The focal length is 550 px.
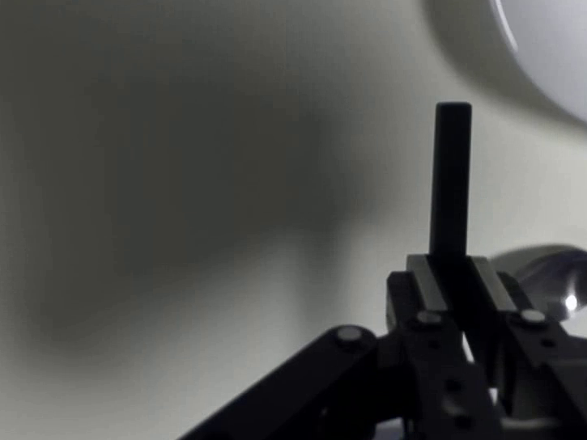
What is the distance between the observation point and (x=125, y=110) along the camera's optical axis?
241 mm

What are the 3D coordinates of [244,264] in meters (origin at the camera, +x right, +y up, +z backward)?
(-0.022, -0.021, -0.266)

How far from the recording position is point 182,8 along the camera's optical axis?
223 millimetres

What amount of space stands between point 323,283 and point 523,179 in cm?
10.4

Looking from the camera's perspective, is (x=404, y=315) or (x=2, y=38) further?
(x=2, y=38)

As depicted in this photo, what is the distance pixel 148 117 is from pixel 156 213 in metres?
0.04

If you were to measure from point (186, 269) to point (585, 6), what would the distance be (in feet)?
0.67

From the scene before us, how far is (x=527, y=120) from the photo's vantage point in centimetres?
22.9

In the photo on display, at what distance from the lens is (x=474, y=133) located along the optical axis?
0.764 ft

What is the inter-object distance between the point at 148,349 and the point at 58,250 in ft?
0.21

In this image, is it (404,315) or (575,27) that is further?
(575,27)

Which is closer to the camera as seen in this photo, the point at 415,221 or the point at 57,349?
the point at 415,221

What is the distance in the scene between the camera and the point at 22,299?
0.923ft

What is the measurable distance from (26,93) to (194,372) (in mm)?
153

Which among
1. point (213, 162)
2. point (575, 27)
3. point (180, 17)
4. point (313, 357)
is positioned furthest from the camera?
point (213, 162)

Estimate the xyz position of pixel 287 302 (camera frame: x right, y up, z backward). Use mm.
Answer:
(-2, -41, -272)

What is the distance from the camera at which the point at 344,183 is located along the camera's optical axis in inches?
9.69

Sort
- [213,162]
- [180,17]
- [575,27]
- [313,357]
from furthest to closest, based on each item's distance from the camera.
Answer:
[213,162] > [180,17] > [575,27] > [313,357]

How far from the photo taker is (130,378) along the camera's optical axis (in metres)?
0.30

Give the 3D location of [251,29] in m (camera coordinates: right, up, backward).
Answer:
(-0.016, 0.076, -0.224)

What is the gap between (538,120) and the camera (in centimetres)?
22.9

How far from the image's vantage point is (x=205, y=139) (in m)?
0.24

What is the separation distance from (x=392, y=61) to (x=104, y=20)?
11.5 cm
